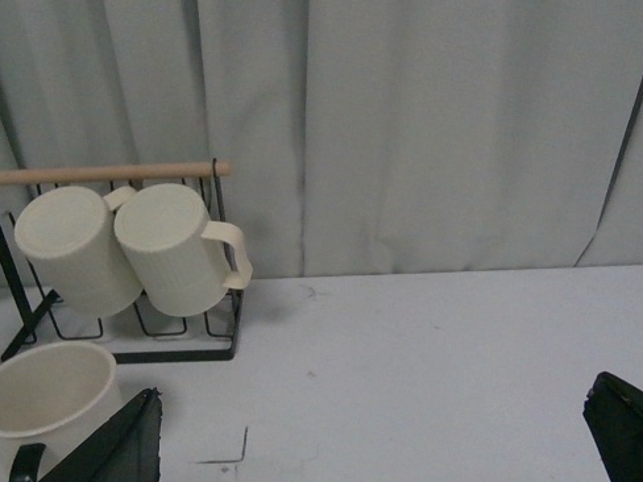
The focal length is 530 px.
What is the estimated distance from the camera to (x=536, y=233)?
23.67 inches

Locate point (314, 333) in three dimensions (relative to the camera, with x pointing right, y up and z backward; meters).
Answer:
(-0.008, -0.096, -0.535)

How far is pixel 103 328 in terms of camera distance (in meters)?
0.54

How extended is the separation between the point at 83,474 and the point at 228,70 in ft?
1.47

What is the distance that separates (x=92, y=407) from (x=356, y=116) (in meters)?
0.34

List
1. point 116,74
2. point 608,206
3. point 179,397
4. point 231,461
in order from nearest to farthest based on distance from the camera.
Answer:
point 231,461, point 179,397, point 116,74, point 608,206

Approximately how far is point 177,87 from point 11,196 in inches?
7.95

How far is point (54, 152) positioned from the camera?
21.04 inches

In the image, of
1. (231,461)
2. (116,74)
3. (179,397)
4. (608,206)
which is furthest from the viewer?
(608,206)

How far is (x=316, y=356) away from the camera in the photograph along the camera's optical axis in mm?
504

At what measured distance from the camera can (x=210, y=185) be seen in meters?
0.49

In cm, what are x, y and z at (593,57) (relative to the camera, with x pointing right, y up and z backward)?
(24.7, 16.7, -49.0)

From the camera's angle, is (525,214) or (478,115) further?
(525,214)

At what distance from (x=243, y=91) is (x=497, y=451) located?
0.38 m

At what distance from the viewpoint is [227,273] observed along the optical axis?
0.47 meters

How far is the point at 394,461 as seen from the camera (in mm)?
392

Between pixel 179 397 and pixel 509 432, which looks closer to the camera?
pixel 509 432

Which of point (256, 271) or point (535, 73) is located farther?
point (256, 271)

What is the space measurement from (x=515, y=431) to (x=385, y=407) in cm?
10.6

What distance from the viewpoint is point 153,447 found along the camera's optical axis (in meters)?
0.09

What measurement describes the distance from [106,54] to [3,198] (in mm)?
177

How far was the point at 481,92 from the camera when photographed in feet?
1.67

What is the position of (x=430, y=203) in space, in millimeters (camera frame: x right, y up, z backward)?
(117, 40, -573)
